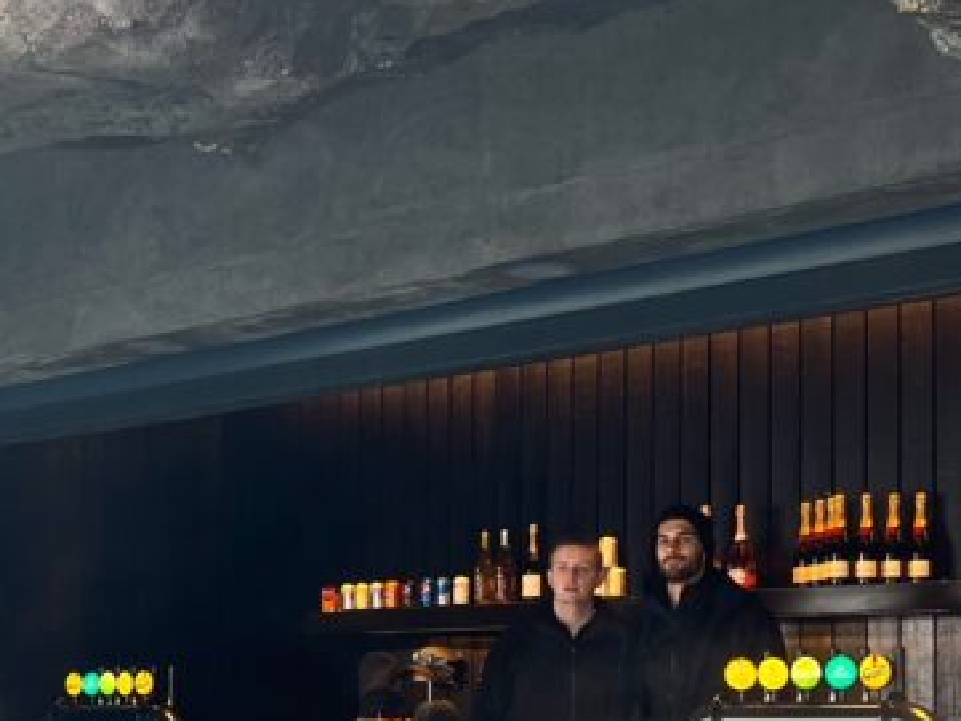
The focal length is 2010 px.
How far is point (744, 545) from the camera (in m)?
8.164
